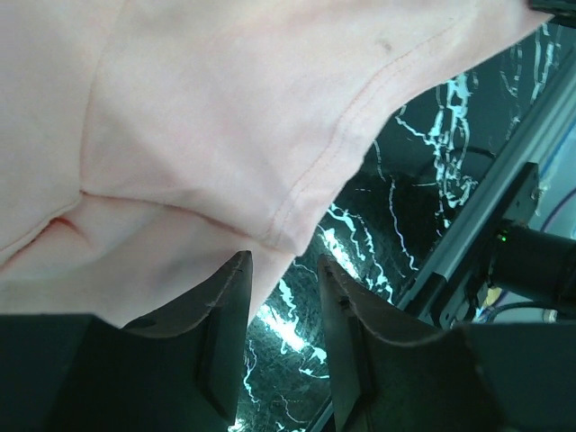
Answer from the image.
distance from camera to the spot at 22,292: 10 centimetres
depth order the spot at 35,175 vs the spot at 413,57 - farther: the spot at 413,57
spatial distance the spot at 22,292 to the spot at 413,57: 18 centimetres
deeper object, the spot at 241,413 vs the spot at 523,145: the spot at 523,145
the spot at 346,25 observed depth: 14 centimetres
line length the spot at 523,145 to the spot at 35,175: 40 centimetres
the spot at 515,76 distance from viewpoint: 29 centimetres
